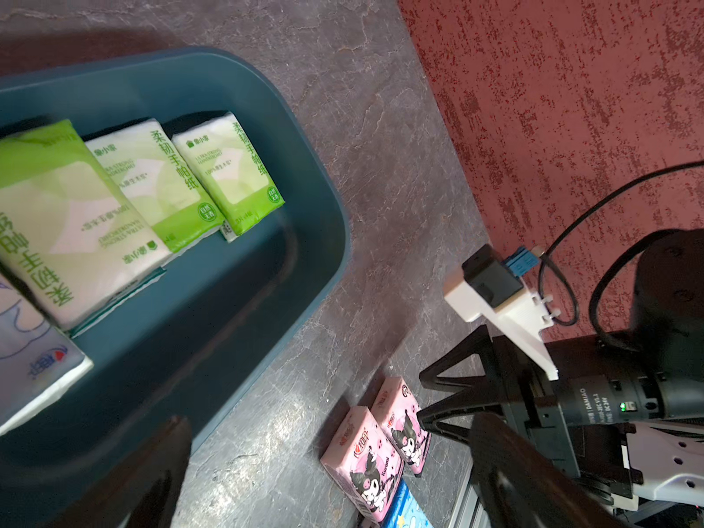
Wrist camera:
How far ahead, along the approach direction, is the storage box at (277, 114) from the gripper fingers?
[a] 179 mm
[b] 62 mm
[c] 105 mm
[a]
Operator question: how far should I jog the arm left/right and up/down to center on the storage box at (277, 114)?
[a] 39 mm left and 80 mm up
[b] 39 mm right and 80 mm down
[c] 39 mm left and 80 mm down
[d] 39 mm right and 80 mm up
[a]
